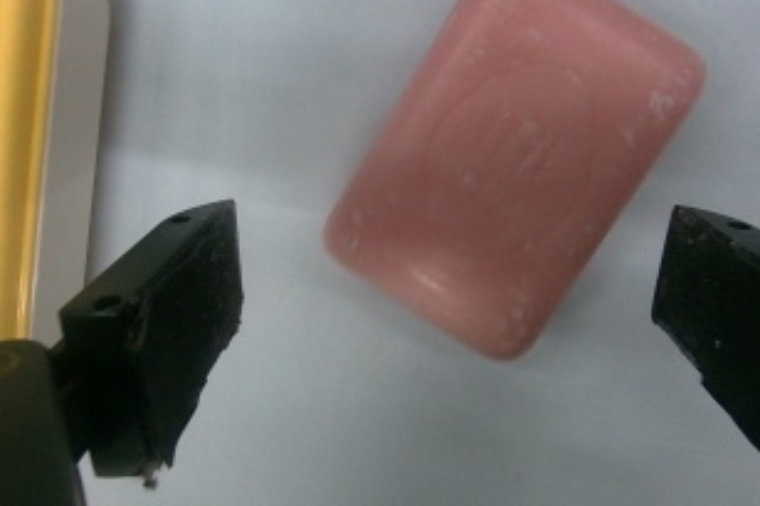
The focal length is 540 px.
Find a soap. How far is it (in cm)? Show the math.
Location: (514, 149)
Edges: (407, 87), (615, 219)
Size in the image = √((615 - 407)² + (219 - 87)²) = 246 px
Actual size ≈ 5.2 cm
Depth = focal length × actual size / size in the image = 540 × 5.2 / 246 = 11.4 cm
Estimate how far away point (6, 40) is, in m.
0.11
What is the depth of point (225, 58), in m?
0.14
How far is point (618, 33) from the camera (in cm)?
10.6
